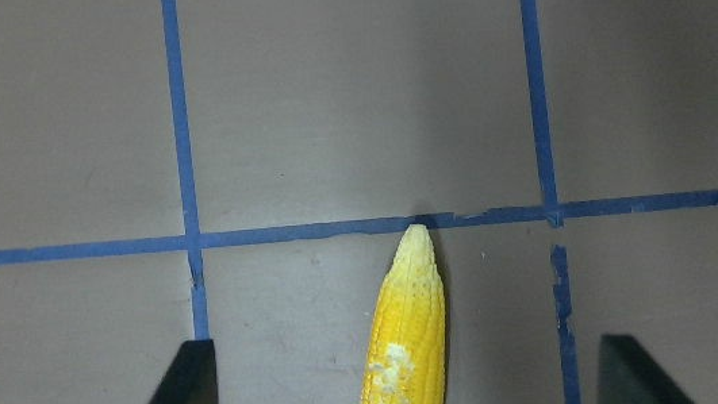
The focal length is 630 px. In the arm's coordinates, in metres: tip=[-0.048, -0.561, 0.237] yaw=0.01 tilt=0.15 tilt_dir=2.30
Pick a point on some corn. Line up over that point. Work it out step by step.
Corn: pixel (406, 374)
Spot straight below the gripper: (411, 222)
Gap right in the image ~ -0.004 m
Gap up in the image ~ -0.086 m
Image right, in the arm's axes = (cos(yaw), sin(yaw)) = (cos(0.01), sin(0.01)) = (1.000, 0.010)
Image up, in the arm's axes = (-sin(yaw), cos(yaw)) = (-0.010, 1.000)
Move = gap right * image right + gap up * image up = -0.004 * (1.000, 0.010) + (-0.086) * (-0.010, 1.000) = (-0.003, -0.086) m
New position = tip + move = (-0.048, -0.561) + (-0.003, -0.086) = (-0.051, -0.647) m
Distance to move = sqrt((-0.003)**2 + (-0.086)**2) = 0.086 m
Already lined up (within 0.02 m)? 0.086 >= 0.02, so no
